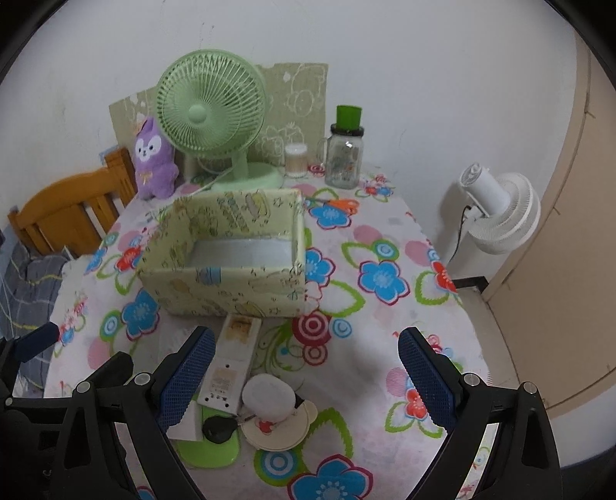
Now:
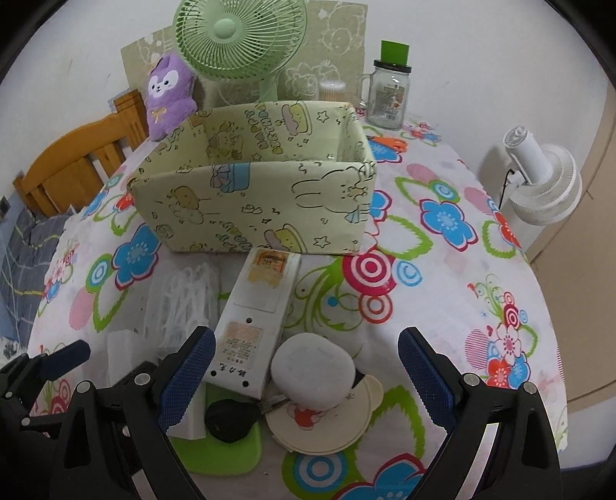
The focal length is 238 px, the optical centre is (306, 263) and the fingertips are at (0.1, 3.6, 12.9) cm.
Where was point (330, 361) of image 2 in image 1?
[278, 391]
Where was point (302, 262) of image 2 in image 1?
[263, 323]
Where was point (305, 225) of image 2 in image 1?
[261, 301]
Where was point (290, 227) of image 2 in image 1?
[251, 302]
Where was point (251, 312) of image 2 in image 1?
[228, 360]
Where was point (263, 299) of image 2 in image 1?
[236, 352]
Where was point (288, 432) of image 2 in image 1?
[255, 436]
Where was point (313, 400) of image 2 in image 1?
[268, 415]
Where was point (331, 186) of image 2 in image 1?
[273, 281]
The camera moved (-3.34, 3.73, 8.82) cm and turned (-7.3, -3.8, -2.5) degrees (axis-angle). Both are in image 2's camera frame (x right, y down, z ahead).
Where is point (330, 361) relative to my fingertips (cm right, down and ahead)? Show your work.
In image 1: (278, 391)
Lens distortion: too large to triangulate
Depth by eye ≈ 13.9 cm
Right of the camera ≈ 1.5 cm
Down from the camera ≈ 6.1 cm
Offset = (right, down, depth) - fingertips = (1.5, 6.1, 13.9) - (0.1, 3.6, 12.9) = (1.4, 2.5, 1.0) cm
Would the fingertips close on that exact spot? no
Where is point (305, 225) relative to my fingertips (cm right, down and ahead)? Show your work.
In image 1: (261, 301)
Lens distortion: small
Corrected for the turn = (261, 301) rotated by (7.3, 3.8, 2.5) degrees = (277, 269)
Parallax in y = 269 - 225 = 44 px
Pixels from centre = 269 - 263 = 6 px
Depth = (focal length * move down - pixels from centre * move ahead) / parallax = (238 * 3.73 - 6 * 8.82) / 44 = (887.74 - 52.92) / 44 = 834.82 / 44 = 19.0 cm
Right of the camera = (x - centre x) * depth / focal length = (305 - 306) * 19.0 / 238 = -0.1 cm
Down from the camera = (y - centre y) * depth / focal length = (225 - 263) * 19.0 / 238 = -3.0 cm
Offset = (right, down, depth) - fingertips = (-0.1, -3.0, 19.0) - (0.1, 3.6, 12.9) = (-0.2, -6.6, 6.1) cm
Would the fingertips close on that exact spot? no
